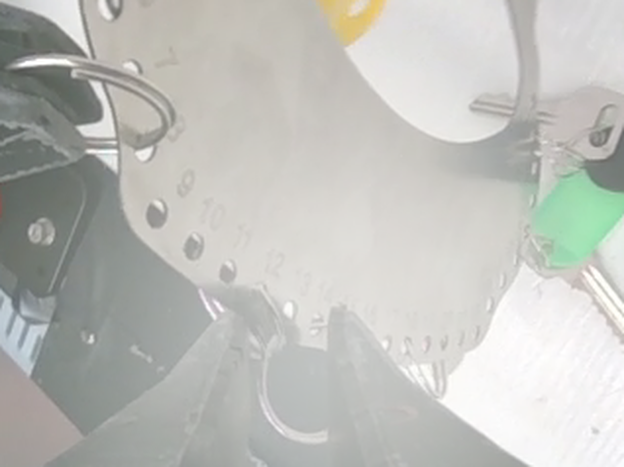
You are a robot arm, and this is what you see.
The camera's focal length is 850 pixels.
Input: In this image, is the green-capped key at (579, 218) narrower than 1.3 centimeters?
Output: No.
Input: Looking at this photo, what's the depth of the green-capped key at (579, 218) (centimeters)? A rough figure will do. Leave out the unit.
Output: 27
